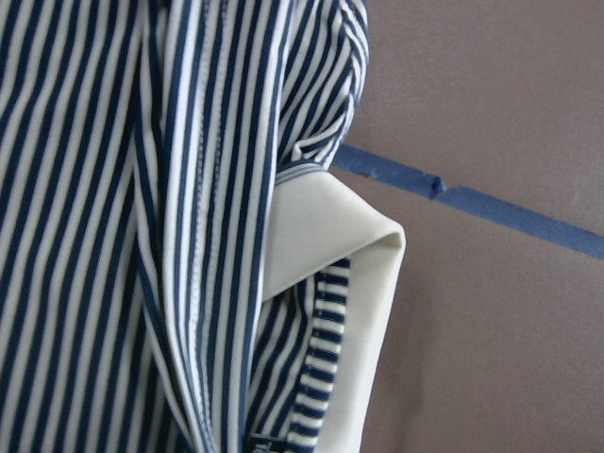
Query: What's the depth of the point at (199, 414) in this frame in centimetres? Return JSON.
Result: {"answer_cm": 14.3}
Query: how far the point at (416, 424) from the point at (398, 310)
Measure in centimetres. Return JSON.
Result: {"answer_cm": 4.6}
Query: is the point at (323, 191) closer than 20 cm to the camera
Return JSON.
Result: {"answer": true}
Query: I want to know how far the point at (349, 435) is from the camera. Measure in centimetres. Return JSON.
Result: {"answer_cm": 15.4}
Query: What is the distance between the camera and the point at (398, 310) in centimetres? Return JSON.
Result: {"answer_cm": 17.4}
Query: How far back from the lens is the point at (511, 343) in centimetres? Return JSON.
Result: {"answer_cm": 18.4}
Query: Less than 35 cm from the camera: is that where the point at (416, 424) is? Return JSON.
Result: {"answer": true}
